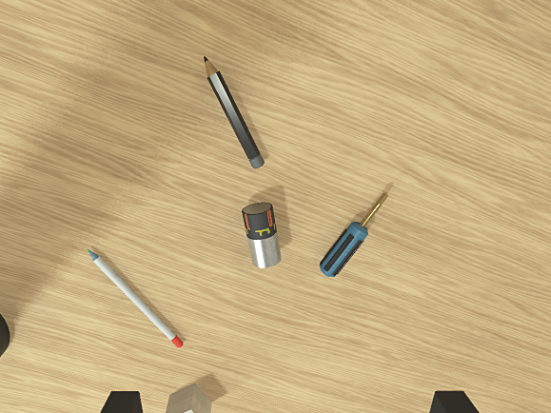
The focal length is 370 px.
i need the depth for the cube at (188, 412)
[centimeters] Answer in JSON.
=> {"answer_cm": 35}
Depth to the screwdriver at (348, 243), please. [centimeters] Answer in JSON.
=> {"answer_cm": 32}
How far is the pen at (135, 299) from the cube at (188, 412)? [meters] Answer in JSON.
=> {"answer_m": 0.13}
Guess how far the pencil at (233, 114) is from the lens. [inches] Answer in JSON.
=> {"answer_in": 11}
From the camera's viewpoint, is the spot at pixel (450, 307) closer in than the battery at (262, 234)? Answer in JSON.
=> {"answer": false}
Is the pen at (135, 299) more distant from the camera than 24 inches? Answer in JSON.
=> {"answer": false}
